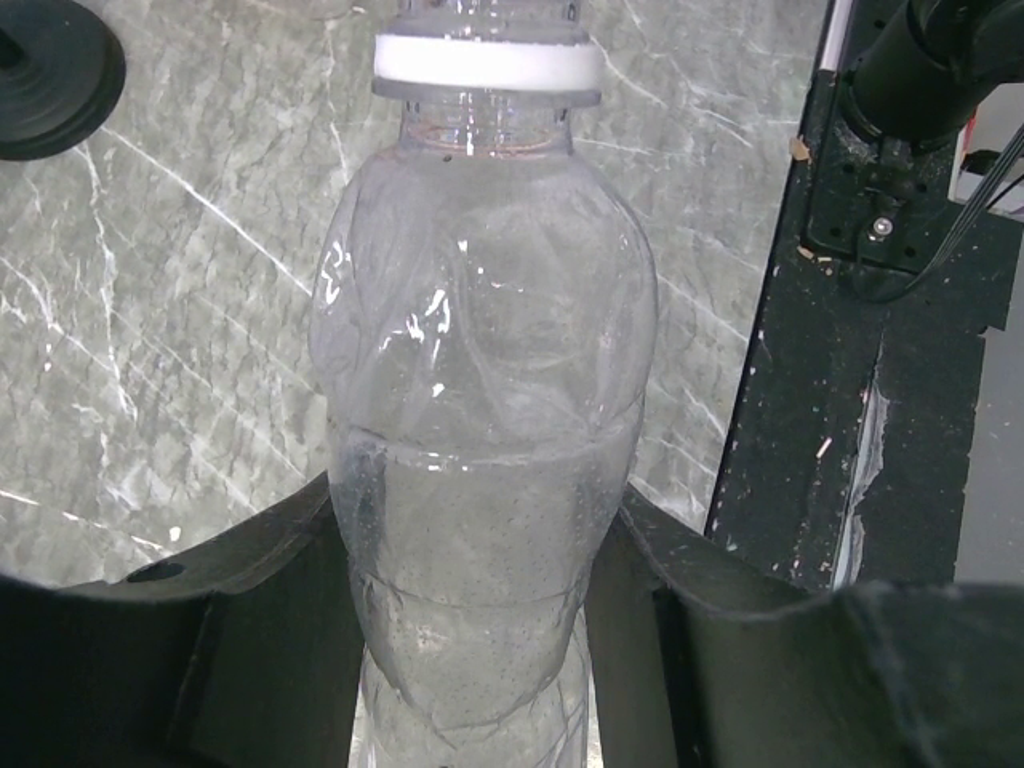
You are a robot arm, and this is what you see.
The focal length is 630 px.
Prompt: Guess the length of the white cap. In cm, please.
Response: around 3.2 cm

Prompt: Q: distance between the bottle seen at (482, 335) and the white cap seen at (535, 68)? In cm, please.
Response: 3.4 cm

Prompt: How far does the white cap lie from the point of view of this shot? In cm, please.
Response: 7.8 cm, roughly.

